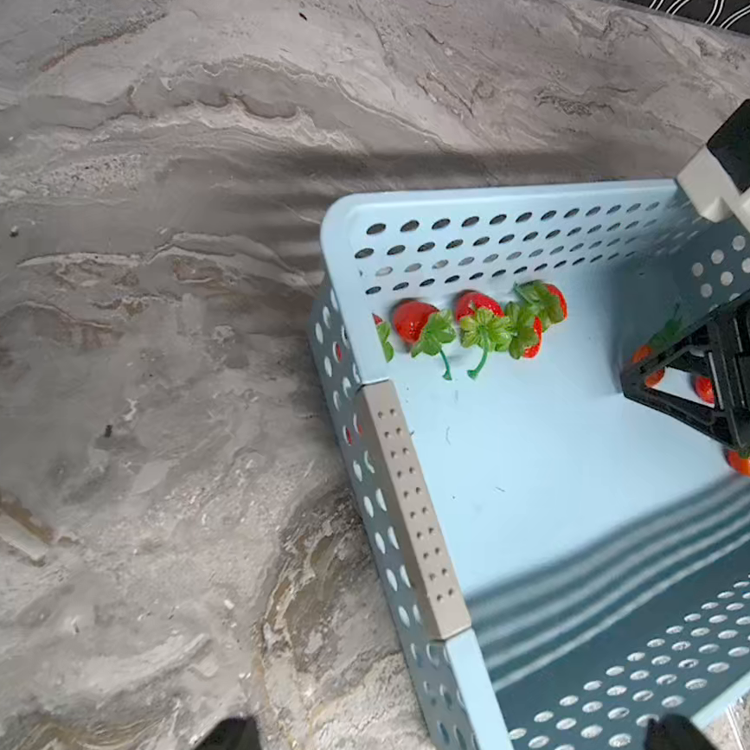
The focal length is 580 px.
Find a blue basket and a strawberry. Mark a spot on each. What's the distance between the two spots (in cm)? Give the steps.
Blue basket: at (606, 580), depth ≈ 31.7 cm
Strawberry: at (485, 328), depth ≈ 30.1 cm
Difference across the image ≈ 14.3 cm
Depth difference = 31.7 − 30.1 = 1.6 cm
Straight-line distance = √(difference across the image² + depth difference²) = √(14.3² + 1.6²) = 14.4 cm
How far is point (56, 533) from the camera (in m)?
0.211
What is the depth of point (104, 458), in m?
0.224
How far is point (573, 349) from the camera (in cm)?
35.0
